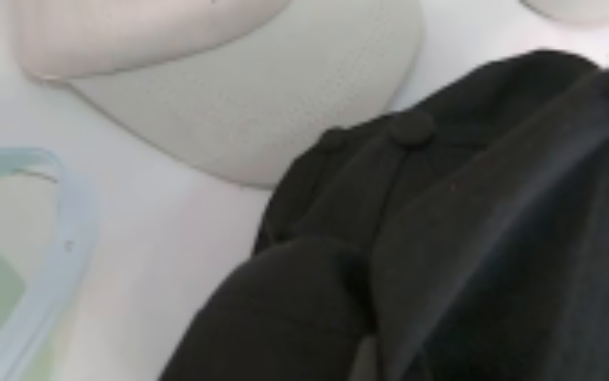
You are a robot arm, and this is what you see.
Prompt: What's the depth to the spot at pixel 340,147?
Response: 231 mm

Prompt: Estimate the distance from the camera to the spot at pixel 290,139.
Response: 263 mm

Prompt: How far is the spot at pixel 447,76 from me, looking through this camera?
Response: 297 mm

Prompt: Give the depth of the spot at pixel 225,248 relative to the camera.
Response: 254 mm

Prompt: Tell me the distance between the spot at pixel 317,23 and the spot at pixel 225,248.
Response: 120 mm

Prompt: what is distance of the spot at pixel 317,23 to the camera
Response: 281 mm

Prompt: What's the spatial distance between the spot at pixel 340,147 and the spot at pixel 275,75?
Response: 61 mm

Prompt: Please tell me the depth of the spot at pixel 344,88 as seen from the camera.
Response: 273 mm

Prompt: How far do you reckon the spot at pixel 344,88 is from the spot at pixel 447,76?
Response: 70 mm

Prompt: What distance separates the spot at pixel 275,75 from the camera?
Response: 268 mm

